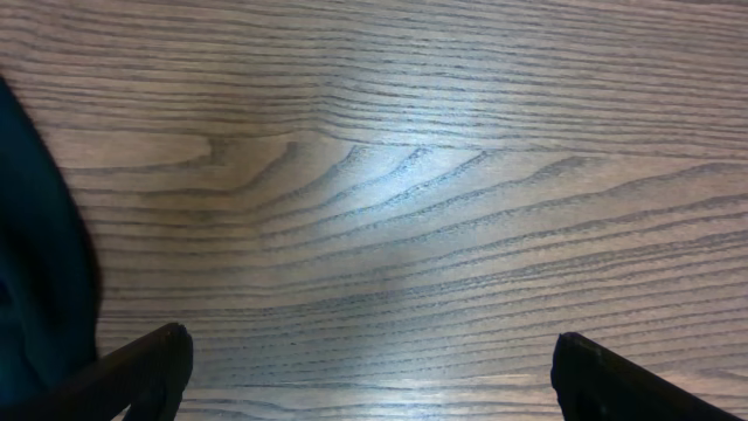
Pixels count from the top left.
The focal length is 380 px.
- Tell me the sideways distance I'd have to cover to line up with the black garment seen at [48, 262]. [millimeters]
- Left 133 mm.
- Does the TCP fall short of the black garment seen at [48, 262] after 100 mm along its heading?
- No.
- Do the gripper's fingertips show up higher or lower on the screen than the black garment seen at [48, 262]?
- Lower.
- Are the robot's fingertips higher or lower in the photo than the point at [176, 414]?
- Higher.
